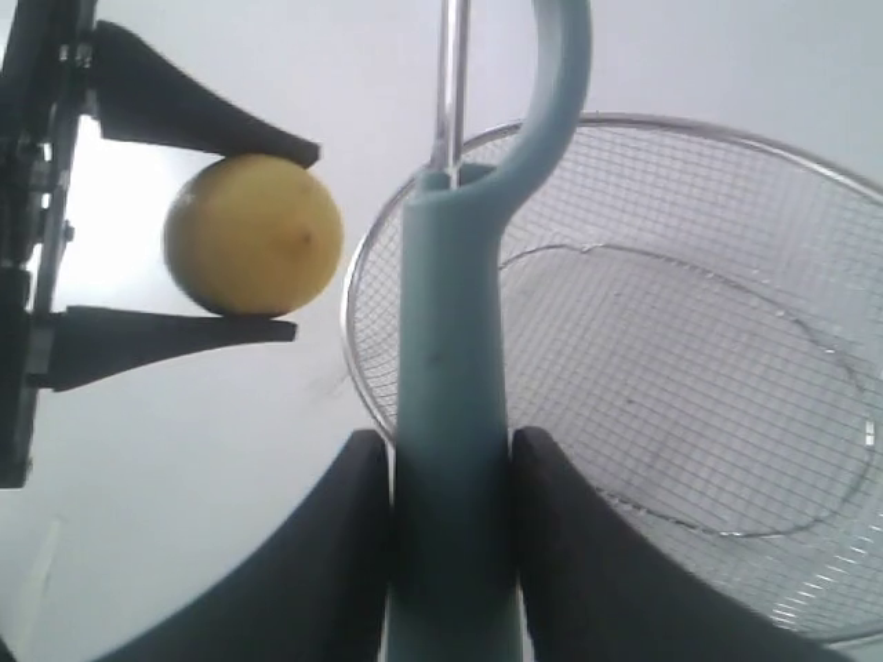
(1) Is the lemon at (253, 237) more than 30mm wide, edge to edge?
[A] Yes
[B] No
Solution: A
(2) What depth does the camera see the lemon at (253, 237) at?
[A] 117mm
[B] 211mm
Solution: B
